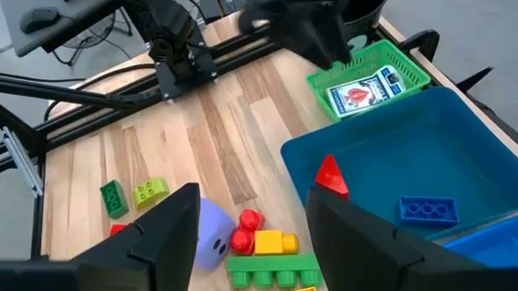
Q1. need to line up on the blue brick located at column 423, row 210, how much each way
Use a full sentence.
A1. The alignment correction needed for the blue brick located at column 423, row 210 in the end effector's frame is 0.247 m to the right and 0.170 m down.

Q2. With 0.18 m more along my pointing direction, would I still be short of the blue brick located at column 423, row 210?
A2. yep

